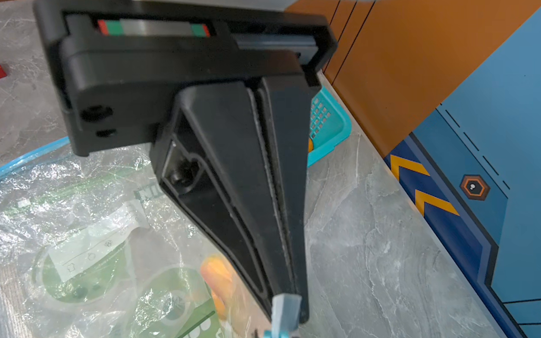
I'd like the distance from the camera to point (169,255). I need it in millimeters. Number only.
436
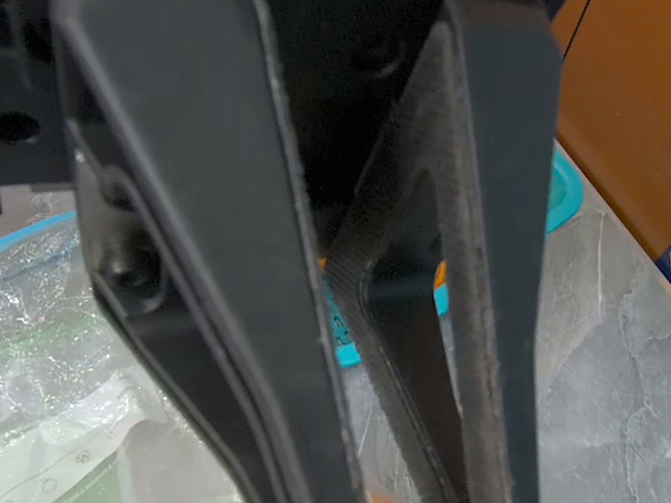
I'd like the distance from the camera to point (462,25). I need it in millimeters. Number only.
85
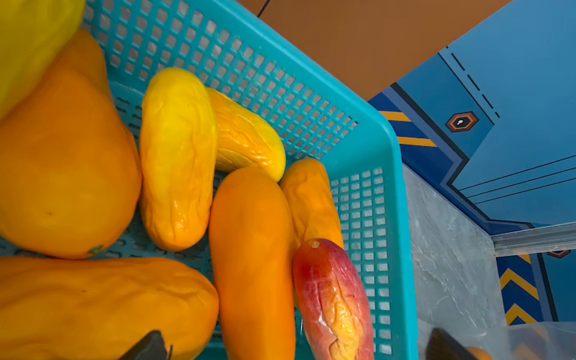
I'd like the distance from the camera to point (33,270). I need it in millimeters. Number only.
131
